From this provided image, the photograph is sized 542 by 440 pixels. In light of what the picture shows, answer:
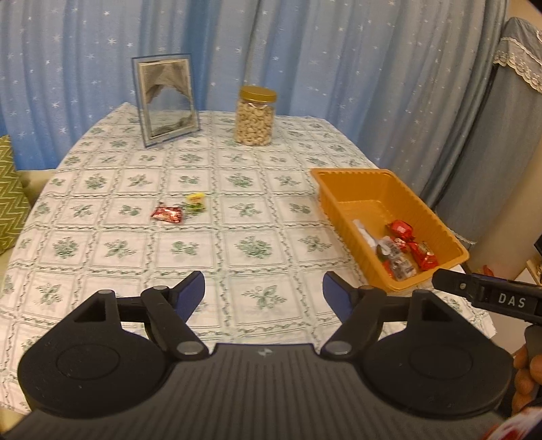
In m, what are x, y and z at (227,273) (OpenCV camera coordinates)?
(-0.049, 0.079, 0.326)

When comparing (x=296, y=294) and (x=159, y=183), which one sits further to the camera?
(x=159, y=183)

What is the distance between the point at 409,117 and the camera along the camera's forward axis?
105.4cm

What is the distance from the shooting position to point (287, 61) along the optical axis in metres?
0.805

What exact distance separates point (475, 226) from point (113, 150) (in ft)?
5.394

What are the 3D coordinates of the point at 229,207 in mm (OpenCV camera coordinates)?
(-59, -11, 430)

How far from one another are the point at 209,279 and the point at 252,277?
2.24 inches

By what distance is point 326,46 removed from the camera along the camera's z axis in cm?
73.3

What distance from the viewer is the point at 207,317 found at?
272 mm

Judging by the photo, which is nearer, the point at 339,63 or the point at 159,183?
the point at 159,183

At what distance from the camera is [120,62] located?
0.634 meters

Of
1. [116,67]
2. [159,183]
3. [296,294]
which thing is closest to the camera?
[296,294]

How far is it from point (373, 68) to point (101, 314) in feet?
3.736

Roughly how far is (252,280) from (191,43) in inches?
31.88

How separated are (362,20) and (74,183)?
1.085m

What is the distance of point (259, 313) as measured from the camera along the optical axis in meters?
0.287

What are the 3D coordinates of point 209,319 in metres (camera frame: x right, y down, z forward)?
(-0.064, 0.122, 0.270)

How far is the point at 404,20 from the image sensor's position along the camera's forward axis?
26.35 inches

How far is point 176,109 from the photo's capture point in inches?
21.91

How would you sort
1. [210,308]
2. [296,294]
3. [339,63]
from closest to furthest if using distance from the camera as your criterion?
[210,308] < [296,294] < [339,63]

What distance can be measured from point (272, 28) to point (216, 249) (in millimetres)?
752

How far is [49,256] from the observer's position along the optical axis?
10.84 inches

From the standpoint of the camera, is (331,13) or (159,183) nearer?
(159,183)
